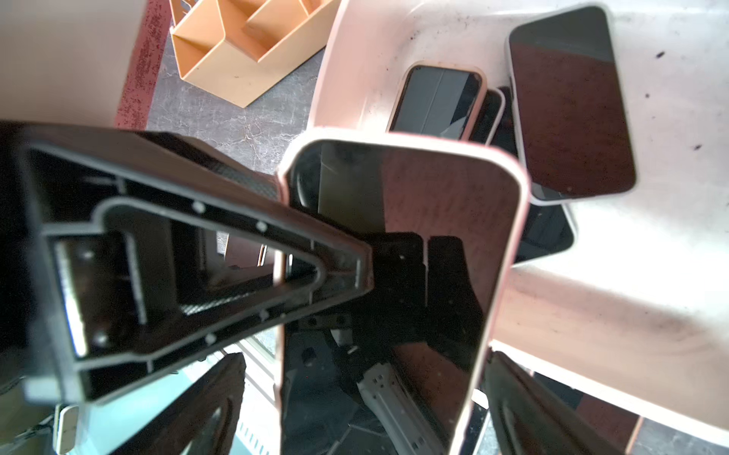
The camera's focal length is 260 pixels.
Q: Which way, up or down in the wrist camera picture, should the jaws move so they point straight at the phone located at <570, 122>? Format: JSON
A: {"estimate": "up"}
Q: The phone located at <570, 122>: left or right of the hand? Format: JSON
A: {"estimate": "right"}
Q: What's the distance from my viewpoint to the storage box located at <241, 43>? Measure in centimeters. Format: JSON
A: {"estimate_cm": 29.7}
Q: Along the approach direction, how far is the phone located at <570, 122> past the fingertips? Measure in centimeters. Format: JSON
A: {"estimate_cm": 15.8}
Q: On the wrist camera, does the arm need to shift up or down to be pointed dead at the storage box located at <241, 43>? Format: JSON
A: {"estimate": "up"}
